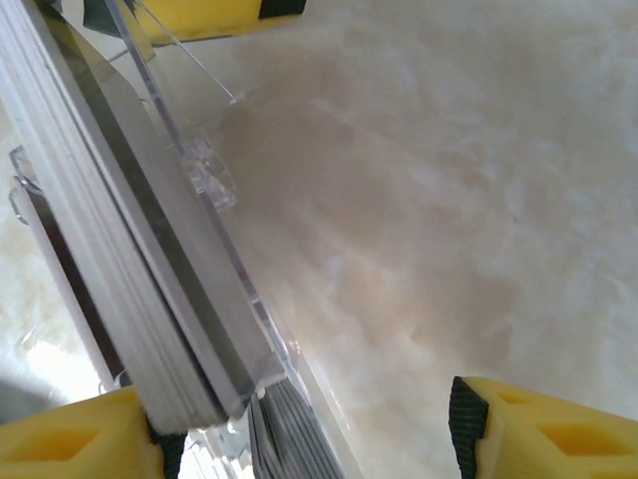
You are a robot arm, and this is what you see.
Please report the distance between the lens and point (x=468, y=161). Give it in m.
about 0.176 m
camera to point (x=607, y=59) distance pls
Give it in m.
about 0.169 m
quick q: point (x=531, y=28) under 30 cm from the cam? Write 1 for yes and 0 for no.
1
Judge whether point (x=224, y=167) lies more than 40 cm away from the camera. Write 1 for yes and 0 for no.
0
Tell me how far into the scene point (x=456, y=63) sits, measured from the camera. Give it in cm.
about 17.6 cm
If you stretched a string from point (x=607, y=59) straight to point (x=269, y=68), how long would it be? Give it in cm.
about 13.9 cm
